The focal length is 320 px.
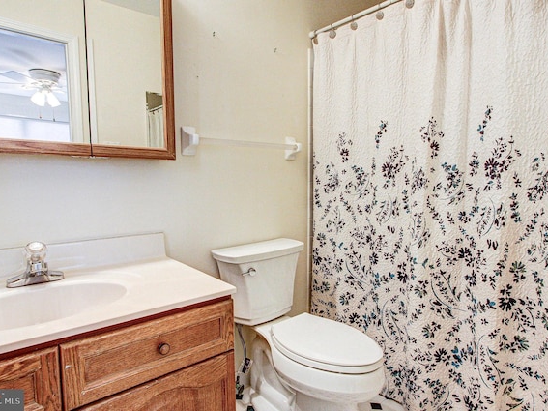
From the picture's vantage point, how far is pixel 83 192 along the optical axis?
117cm

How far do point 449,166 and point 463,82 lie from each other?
33 cm

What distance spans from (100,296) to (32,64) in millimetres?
799

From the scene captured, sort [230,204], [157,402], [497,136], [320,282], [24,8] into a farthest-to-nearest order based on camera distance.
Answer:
1. [320,282]
2. [230,204]
3. [497,136]
4. [24,8]
5. [157,402]

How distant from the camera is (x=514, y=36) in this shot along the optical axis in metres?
1.17

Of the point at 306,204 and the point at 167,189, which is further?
the point at 306,204

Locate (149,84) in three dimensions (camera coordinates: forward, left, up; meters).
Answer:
(1.27, 0.49, 0.48)

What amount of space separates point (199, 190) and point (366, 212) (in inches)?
32.7

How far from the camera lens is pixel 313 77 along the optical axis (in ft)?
6.10

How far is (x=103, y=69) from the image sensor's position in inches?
46.2

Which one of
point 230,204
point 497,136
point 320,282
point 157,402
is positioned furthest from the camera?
point 320,282

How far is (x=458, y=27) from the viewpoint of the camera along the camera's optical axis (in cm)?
130

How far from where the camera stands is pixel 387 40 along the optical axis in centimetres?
152

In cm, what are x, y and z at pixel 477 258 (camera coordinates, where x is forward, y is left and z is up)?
(129, -80, -21)

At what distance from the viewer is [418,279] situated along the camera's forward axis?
1417 mm

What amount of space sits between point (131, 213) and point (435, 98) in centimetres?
133

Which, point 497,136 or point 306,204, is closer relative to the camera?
point 497,136

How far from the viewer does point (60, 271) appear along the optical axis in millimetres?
1106

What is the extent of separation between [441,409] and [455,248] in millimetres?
716

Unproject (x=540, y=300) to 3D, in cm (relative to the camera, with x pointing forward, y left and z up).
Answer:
(117, -95, -34)

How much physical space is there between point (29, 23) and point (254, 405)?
5.82ft

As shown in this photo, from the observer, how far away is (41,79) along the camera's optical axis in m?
1.07

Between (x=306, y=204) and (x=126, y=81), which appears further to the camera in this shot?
(x=306, y=204)
